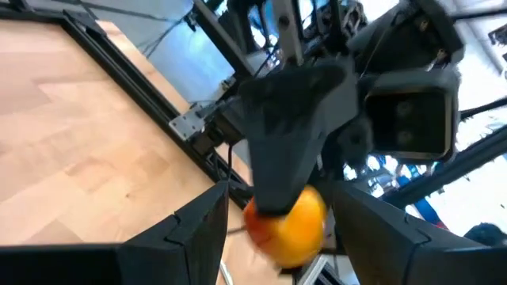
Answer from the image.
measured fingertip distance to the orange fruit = 26 millimeters.
